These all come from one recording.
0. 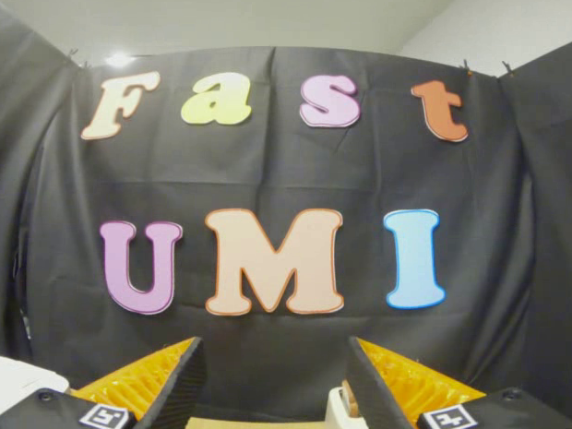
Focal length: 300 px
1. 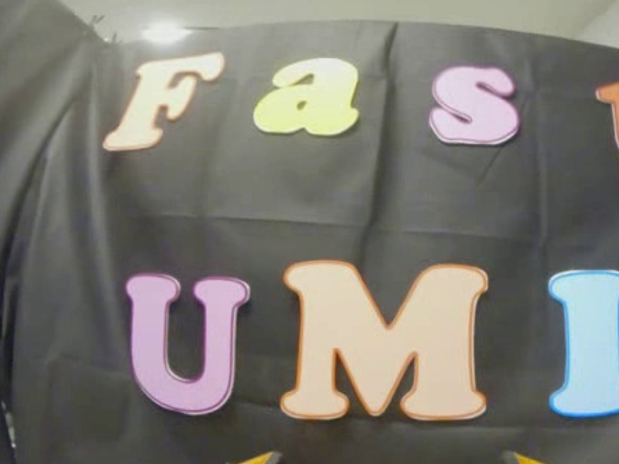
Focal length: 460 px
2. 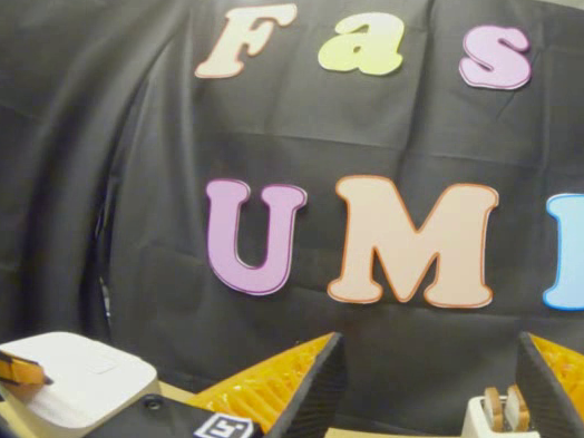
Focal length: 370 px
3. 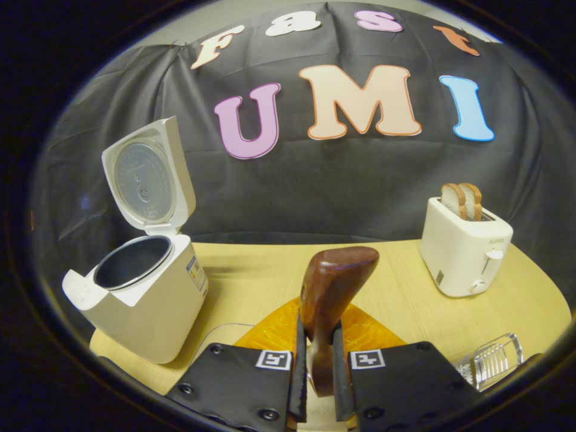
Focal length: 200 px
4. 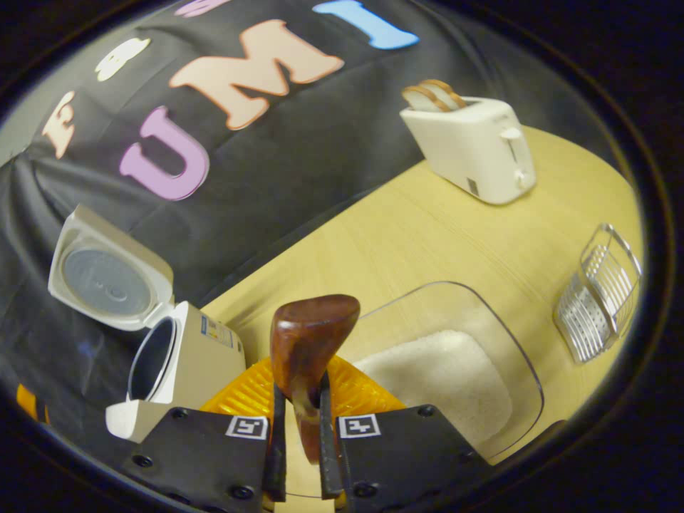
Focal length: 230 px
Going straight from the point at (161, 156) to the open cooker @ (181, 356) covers 24.2 in.
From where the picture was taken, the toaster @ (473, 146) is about 9.2 in away.
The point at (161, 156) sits 17.3 in from the camera.
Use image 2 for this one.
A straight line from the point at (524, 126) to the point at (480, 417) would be 30.7 in long.
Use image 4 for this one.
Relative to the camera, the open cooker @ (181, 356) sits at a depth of 7.8 in.
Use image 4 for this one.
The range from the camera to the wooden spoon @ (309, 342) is 2.9 in.
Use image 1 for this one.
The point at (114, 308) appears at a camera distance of 35.0 in.
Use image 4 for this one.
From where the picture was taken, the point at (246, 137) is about 19.0 in away.
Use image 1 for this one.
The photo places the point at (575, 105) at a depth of 36.6 in.
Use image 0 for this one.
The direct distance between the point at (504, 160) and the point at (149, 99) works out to 52.6 in.
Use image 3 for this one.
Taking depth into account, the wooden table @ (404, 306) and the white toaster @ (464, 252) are 6.3 in apart.
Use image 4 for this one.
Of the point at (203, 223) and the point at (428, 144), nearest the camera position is the point at (428, 144).
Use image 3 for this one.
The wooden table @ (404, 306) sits 10.8 in from the camera.
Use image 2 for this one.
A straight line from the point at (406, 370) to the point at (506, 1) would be 50.4 in long.
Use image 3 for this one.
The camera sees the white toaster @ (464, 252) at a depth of 8.4 in.
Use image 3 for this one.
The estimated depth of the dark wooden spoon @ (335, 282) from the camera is 2.9 in.
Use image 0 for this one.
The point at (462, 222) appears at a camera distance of 33.0 in.
